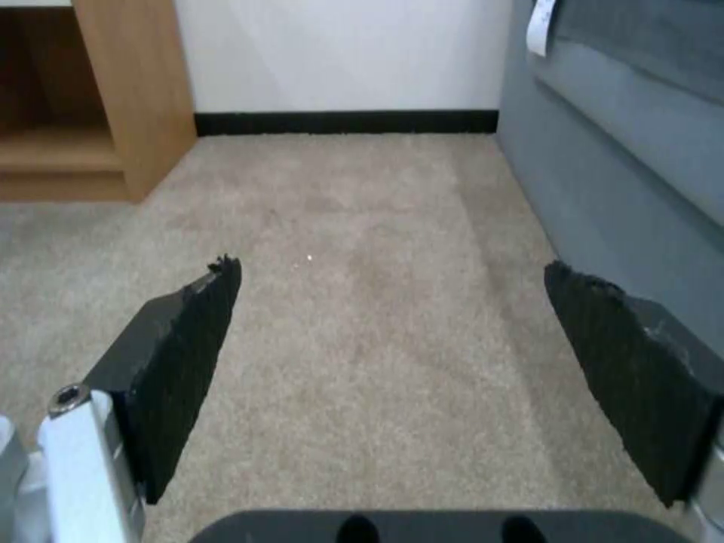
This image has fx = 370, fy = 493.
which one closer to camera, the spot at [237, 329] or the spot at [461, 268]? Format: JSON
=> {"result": "spot at [237, 329]"}
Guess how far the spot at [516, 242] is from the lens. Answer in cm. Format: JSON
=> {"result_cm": 64}
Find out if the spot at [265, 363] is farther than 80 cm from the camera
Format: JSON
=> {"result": false}
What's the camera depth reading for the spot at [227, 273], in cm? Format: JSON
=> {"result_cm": 11}
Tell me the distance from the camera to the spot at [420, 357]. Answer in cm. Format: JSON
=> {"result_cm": 47}
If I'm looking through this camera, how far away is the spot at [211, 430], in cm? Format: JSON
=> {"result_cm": 40}
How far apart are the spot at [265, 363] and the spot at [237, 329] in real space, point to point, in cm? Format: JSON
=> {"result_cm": 7}
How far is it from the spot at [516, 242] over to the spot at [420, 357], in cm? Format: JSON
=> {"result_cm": 29}
